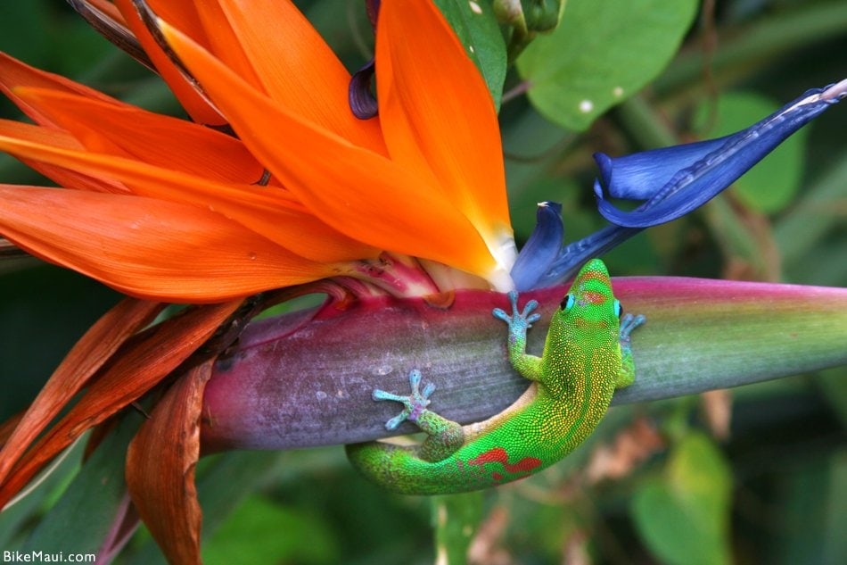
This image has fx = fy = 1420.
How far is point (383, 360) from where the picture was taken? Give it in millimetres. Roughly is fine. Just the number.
269

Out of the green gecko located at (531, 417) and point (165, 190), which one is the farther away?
green gecko located at (531, 417)

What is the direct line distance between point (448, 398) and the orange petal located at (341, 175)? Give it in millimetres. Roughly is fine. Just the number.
49

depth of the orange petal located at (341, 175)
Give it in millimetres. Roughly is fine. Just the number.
251

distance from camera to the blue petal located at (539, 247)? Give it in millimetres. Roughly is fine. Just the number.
280

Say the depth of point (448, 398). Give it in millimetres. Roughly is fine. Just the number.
271

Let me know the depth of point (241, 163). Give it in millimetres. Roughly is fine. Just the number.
271

